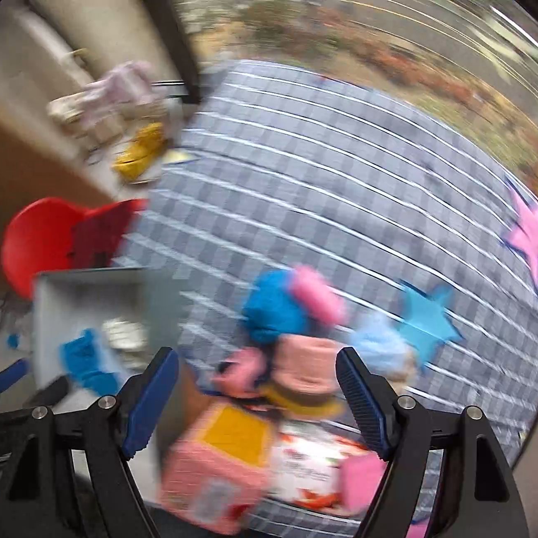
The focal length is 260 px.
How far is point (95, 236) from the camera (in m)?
0.633
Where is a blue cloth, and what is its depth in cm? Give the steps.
Location: (271, 313)
Opposite edges: (264, 271), (279, 335)
Span in pixels = sqrt((279 - 264)^2 + (335 - 271)^2) = 66 px
Physical span ≈ 7.0 cm
Distance from the camera = focal length * physical span / span in pixels = 260 * 7.0 / 66 = 27.6 cm
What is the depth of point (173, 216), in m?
0.340
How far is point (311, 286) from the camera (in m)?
0.257
